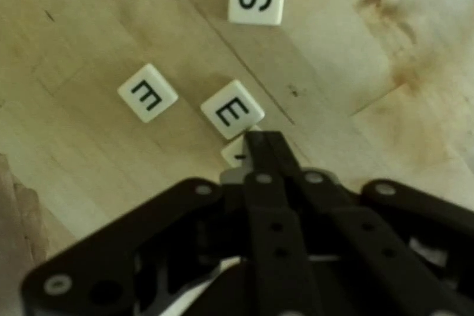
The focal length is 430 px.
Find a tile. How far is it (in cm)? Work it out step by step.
Location: (147, 93)
Endpoints: (133, 76), (163, 111)
Span in the image = sqrt((163 - 133)**2 + (111 - 76)**2) = 46 px
Physical span ~ 1.9 cm
Depth = focal length * physical span / span in the image = 430 * 1.9 / 46 = 17.8 cm
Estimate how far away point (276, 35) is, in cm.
15.9
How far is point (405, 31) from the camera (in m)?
0.15
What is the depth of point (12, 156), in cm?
20.5
